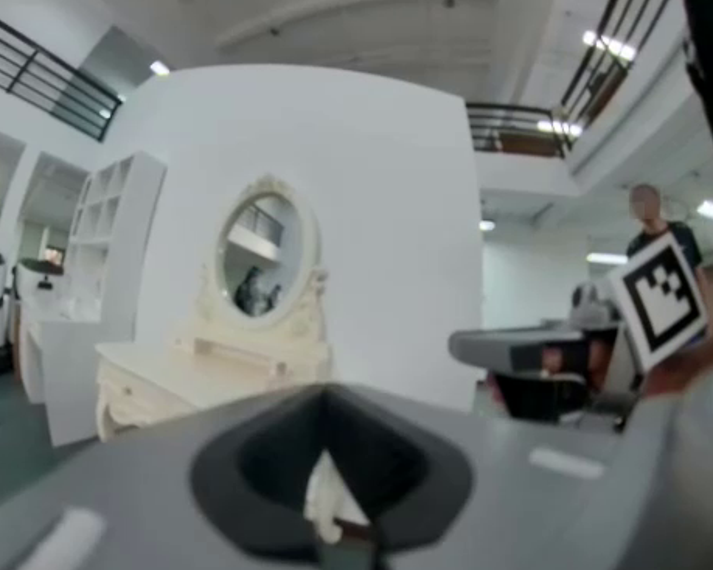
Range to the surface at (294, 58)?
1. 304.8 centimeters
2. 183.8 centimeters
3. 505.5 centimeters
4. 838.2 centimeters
1
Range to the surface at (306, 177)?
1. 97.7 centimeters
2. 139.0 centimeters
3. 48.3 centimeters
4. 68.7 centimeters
1
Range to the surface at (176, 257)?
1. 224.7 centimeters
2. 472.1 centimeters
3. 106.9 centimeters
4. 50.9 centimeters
3
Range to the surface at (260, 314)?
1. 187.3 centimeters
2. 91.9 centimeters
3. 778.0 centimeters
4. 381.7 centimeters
2
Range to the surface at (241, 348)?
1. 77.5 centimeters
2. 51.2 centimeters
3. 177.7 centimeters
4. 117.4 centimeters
1
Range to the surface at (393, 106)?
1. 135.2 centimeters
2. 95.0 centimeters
2
